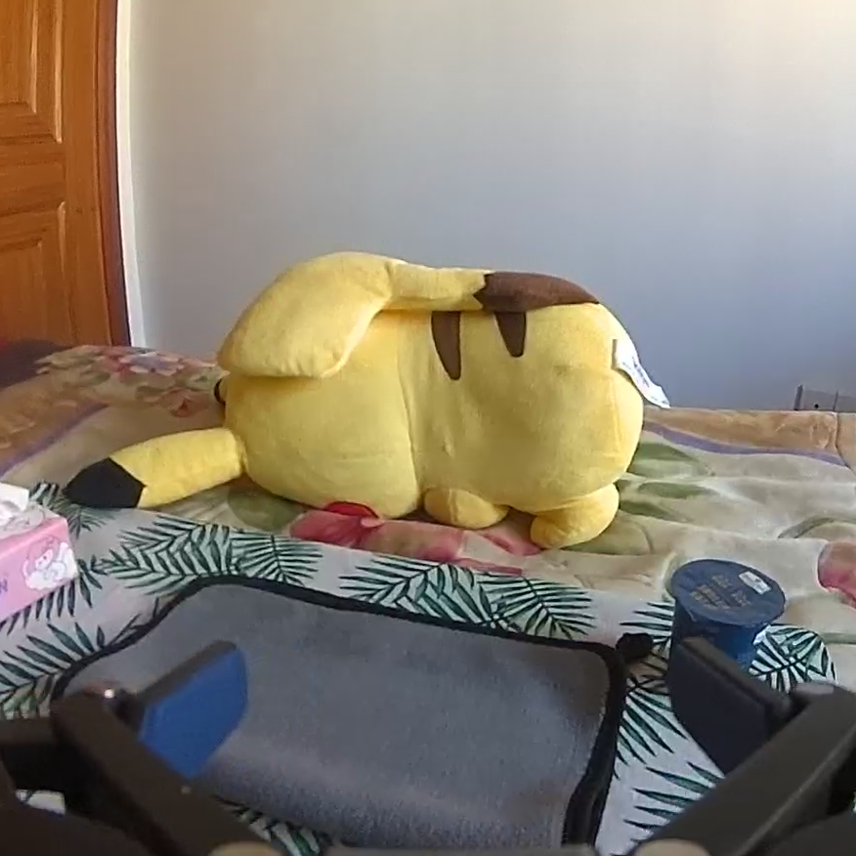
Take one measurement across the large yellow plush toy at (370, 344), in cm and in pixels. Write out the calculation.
Actual size ≈ 21.5 cm
Endpoints: (356, 503), (379, 257)
Size in the image = √((379 - 356)² + (503 - 257)²) = 247 px
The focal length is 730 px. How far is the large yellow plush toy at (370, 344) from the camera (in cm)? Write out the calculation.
Distance from the camera = focal length · actual size / size in the image = 730 · 21.5 / 247 = 63.5 cm
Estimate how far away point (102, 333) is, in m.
1.741
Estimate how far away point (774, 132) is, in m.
1.262
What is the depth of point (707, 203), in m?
1.365
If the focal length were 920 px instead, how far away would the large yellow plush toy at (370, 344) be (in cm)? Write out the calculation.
Distance from the camera = focal length · actual size / size in the image = 920 · 21.5 / 247 = 80.1 cm
